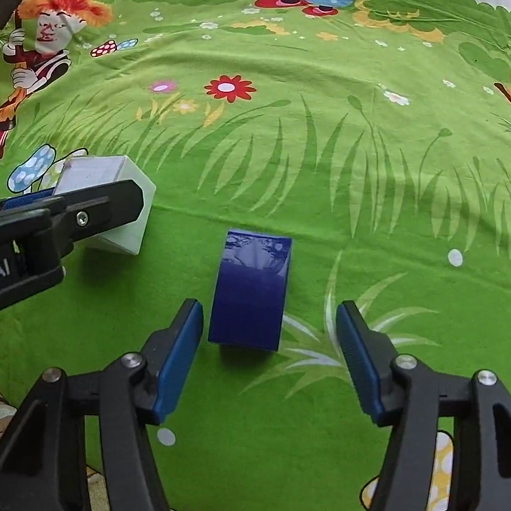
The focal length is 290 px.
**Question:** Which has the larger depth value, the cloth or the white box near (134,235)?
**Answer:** The cloth

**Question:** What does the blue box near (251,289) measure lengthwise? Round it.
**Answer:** 2 inches

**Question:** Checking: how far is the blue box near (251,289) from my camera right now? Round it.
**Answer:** 4 inches

